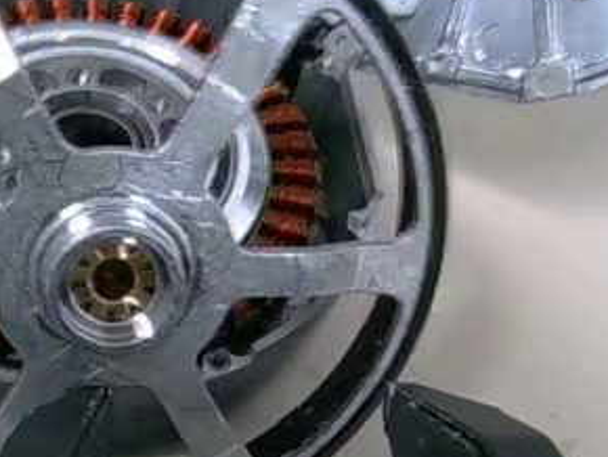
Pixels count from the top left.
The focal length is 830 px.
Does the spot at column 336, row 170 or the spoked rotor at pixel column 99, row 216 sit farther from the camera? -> spot at column 336, row 170
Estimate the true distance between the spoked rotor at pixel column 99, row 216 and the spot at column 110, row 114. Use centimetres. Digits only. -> 4.9
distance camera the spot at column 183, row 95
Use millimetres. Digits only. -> 139
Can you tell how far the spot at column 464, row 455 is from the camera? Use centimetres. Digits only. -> 7.9
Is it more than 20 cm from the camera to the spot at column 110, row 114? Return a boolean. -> false
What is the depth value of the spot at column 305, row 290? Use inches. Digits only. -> 4.1
